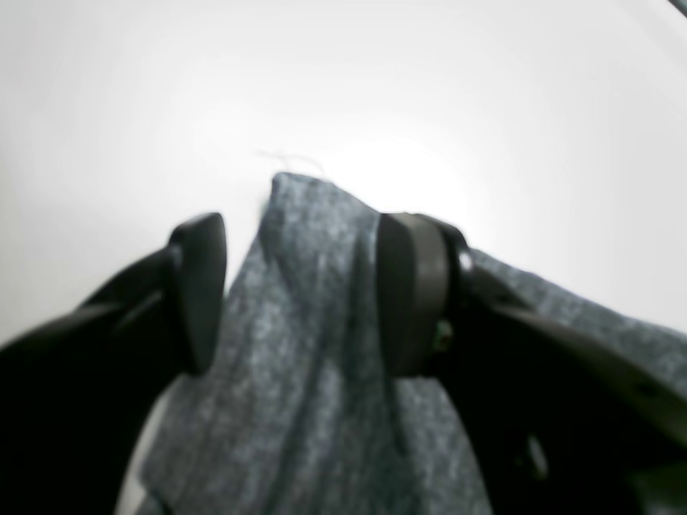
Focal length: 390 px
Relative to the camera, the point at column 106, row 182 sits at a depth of 14 cm.
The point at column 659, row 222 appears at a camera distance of 16 cm.
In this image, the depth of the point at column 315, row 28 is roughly 17 cm.
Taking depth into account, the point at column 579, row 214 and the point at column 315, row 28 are 13 cm apart.
